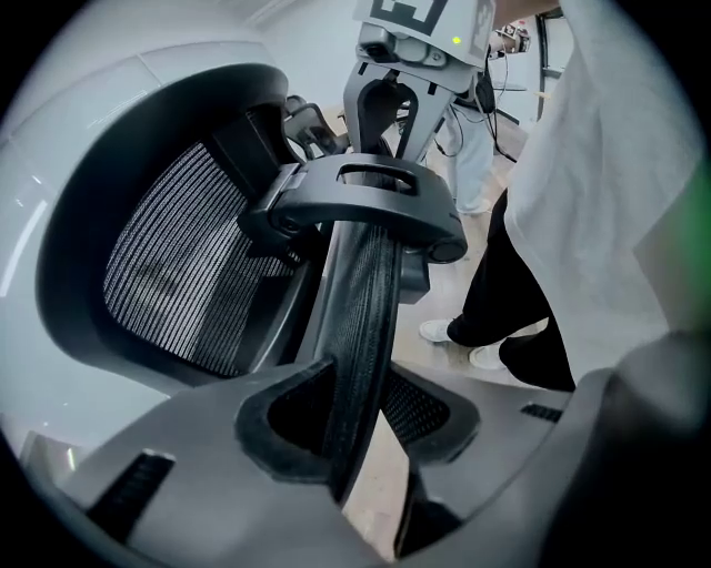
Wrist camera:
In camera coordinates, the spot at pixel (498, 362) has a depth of 22.7 inches.
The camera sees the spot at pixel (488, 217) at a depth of 35.9 inches.
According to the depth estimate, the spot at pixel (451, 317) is 30.0 inches from the camera.
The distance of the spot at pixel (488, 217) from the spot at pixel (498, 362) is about 35.3 inches.
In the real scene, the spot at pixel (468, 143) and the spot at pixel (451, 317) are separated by 36.1 inches, point to point.
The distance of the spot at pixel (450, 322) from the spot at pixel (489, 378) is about 12.4 inches.
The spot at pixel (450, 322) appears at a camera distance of 27.9 inches.
